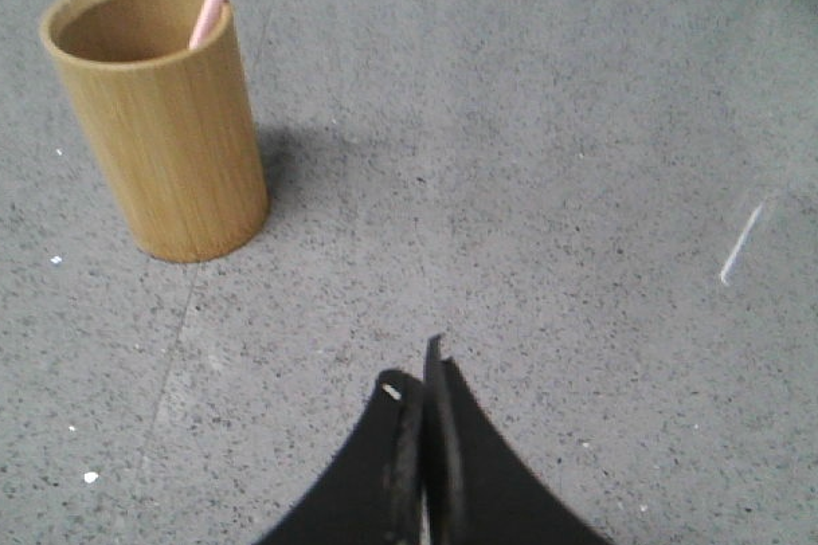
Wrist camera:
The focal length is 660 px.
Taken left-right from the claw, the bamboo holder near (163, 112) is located 11.2 centimetres to the left.
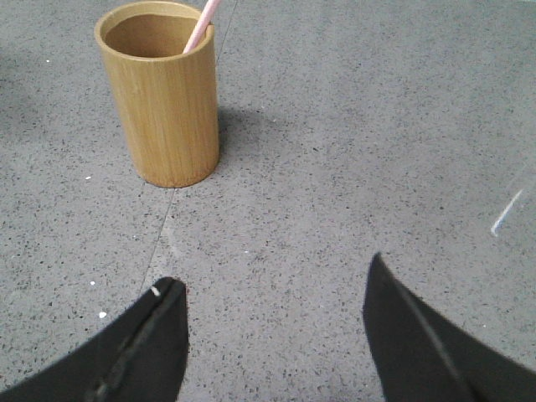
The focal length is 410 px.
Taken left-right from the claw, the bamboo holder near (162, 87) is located 7.5 centimetres to the left.
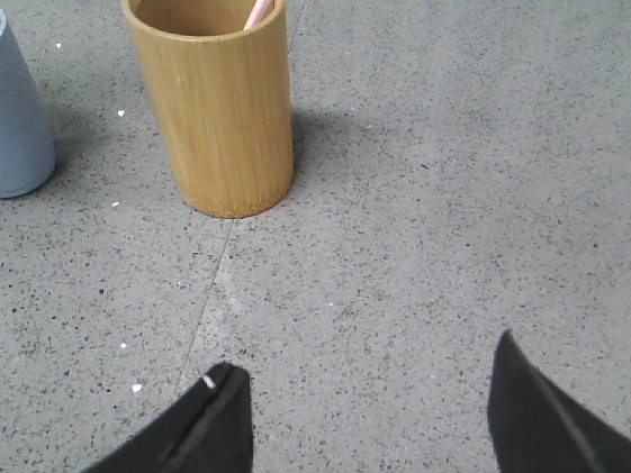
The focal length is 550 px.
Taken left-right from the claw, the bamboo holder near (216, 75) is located 7.4 centimetres to the left.
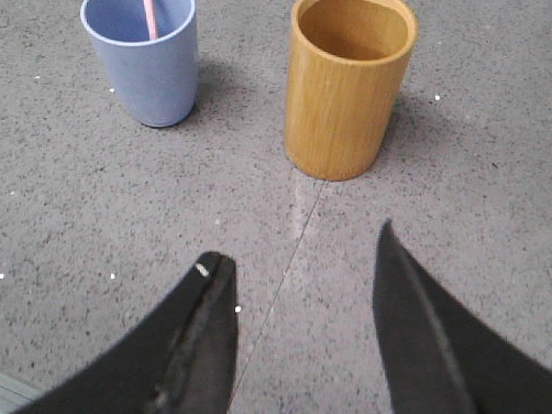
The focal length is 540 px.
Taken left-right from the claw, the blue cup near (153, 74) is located 10.4 centimetres to the left.
